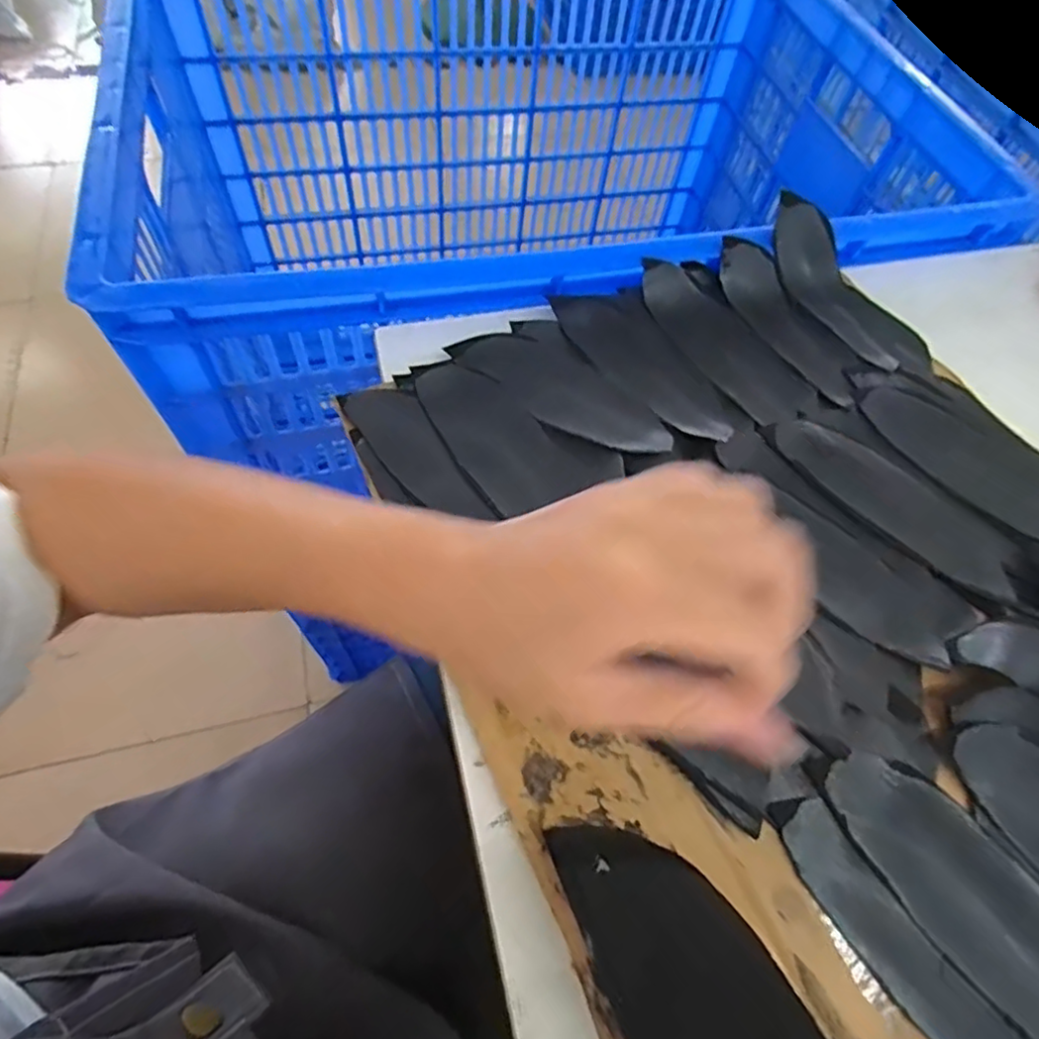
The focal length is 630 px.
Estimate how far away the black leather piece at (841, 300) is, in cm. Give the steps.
Edge pixels: (784, 193), (931, 376)
True size: about 15.1 cm
Size in the image = sqrt((931 - 784)^2 + (376 - 193)^2) = 235 px
Distance = focal length * true size / size in the image = 630 * 15.1 / 235 = 40.5 cm
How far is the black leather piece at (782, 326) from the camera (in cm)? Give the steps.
Edge pixels: (725, 242), (851, 406)
True size: about 12.9 cm
Size in the image = sqrt((851 - 725)^2 + (406 - 242)^2) = 207 px
Distance = focal length * true size / size in the image = 630 * 12.9 / 207 = 39.3 cm
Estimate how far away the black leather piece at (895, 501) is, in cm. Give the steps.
Edge pixels: (773, 432), (1018, 596)
True size: about 15.6 cm
Size in the image = sqrt((1018 - 773)^2 + (596 - 432)^2) = 295 px
Distance = focal length * true size / size in the image = 630 * 15.6 / 295 = 33.3 cm
